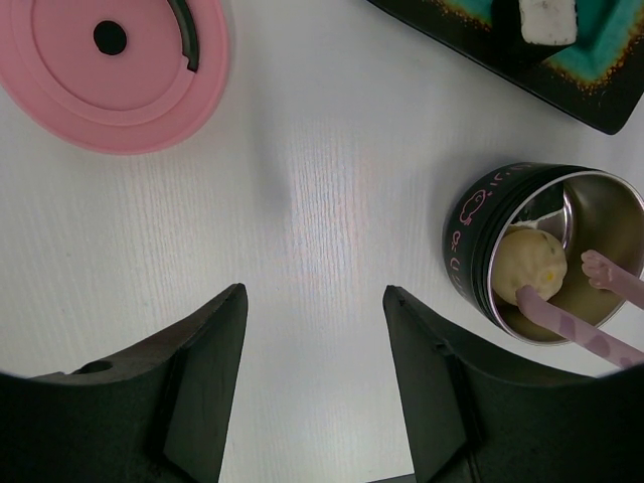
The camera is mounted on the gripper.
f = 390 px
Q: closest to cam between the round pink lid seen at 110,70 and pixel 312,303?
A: The round pink lid seen at 110,70 is closer to the camera.
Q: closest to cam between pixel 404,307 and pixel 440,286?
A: Pixel 404,307 is closer to the camera.
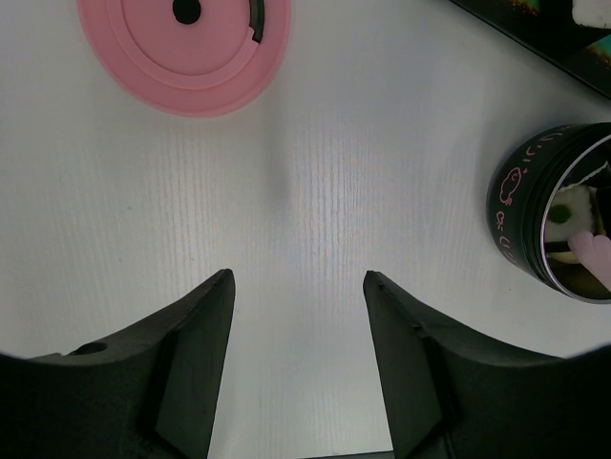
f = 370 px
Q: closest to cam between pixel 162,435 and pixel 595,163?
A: Pixel 162,435 is closer to the camera.
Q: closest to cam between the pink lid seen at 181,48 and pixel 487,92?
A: The pink lid seen at 181,48 is closer to the camera.
